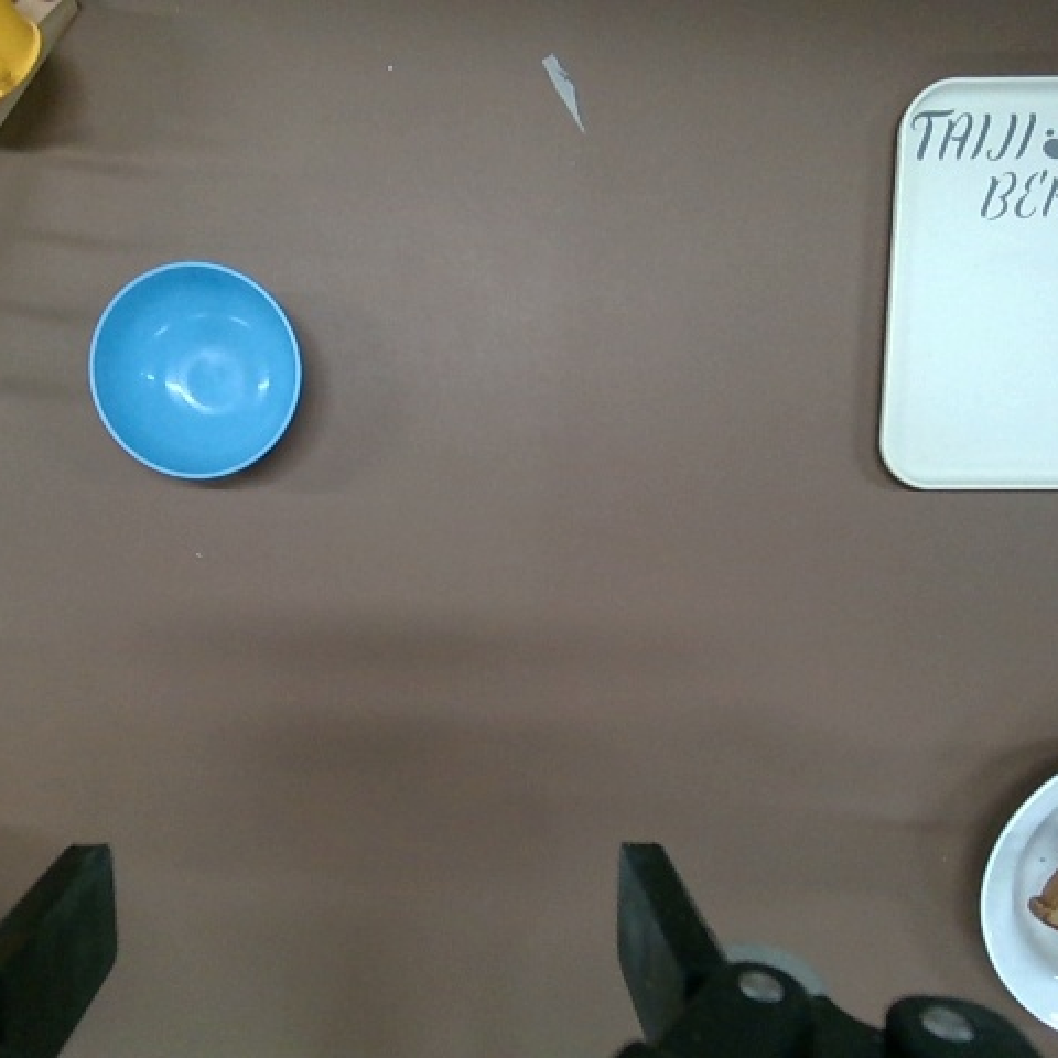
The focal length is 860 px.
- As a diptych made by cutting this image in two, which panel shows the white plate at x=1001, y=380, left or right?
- Right
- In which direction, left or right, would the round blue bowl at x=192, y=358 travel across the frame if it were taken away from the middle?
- Left
